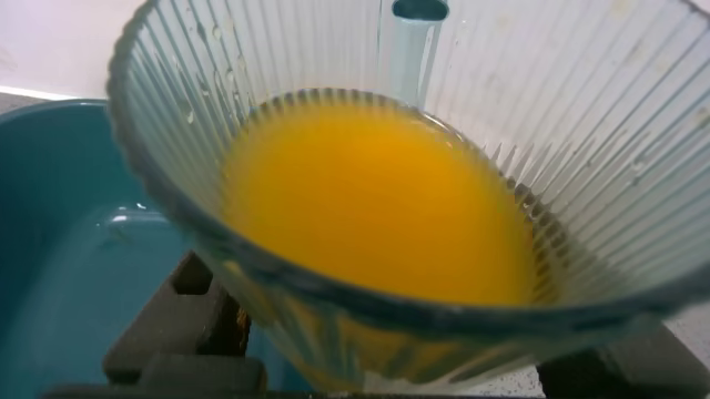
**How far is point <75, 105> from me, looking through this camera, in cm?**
Around 19.9 centimeters

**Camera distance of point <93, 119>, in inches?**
Around 8.1 inches

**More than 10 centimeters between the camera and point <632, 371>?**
No

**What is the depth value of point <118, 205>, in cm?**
Around 24.8 centimeters

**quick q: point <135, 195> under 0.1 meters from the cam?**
No

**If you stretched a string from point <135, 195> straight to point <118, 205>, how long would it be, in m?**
Around 0.014 meters

